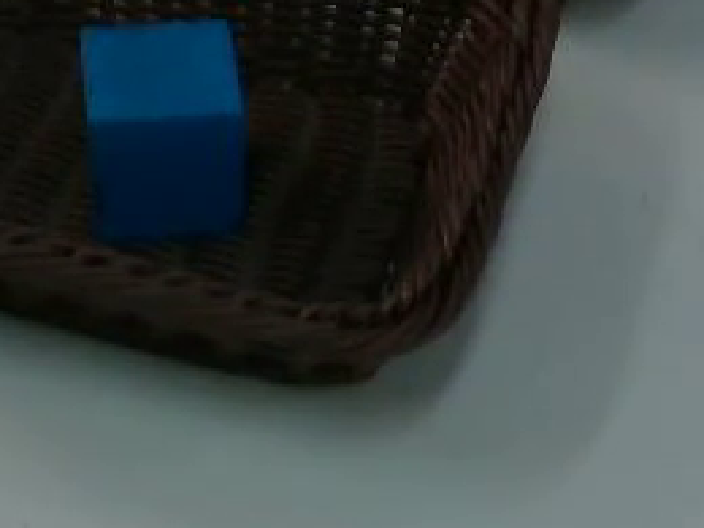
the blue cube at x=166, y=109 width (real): 4.9 centimetres
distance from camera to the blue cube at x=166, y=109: 51.1 centimetres
